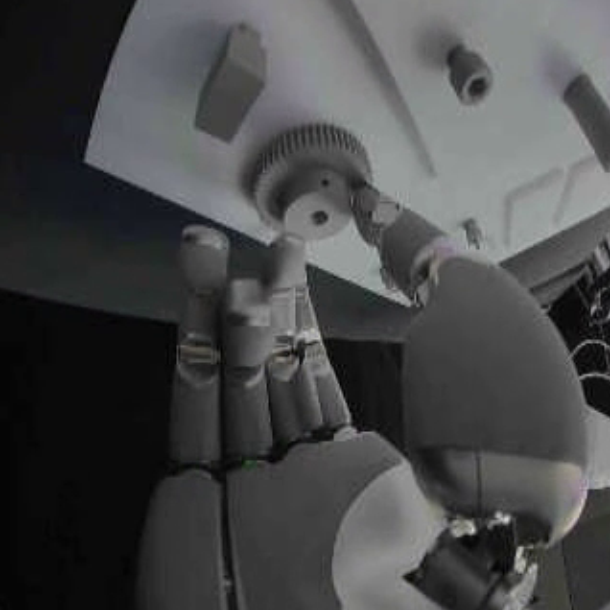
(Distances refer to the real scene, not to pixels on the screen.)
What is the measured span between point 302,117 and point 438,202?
0.11m

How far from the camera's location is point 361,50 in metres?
0.07

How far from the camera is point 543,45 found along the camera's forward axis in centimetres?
5.1

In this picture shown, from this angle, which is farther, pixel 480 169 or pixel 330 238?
pixel 330 238

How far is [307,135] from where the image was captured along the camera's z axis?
9.6 cm

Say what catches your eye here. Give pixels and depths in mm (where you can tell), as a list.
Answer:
- small toothed gear (307, 177): 106 mm
- block (233, 83): 57 mm
- cylinder (595, 119)

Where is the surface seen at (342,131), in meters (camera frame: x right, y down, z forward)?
(0.014, -0.059, 0.100)

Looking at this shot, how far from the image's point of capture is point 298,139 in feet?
0.32

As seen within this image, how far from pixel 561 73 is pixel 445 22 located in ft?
0.23

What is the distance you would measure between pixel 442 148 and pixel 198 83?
0.11 meters

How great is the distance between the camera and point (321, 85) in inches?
3.24

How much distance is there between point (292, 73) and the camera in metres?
0.08

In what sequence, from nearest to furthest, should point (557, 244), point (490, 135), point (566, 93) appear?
point (566, 93) < point (490, 135) < point (557, 244)

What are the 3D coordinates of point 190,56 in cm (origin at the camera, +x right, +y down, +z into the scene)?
(-4.1, -6.4, 6.7)

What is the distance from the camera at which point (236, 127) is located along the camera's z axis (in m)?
0.07

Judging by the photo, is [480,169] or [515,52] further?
[480,169]

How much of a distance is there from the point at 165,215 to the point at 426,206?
0.16 m

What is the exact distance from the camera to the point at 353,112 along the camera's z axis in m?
0.09
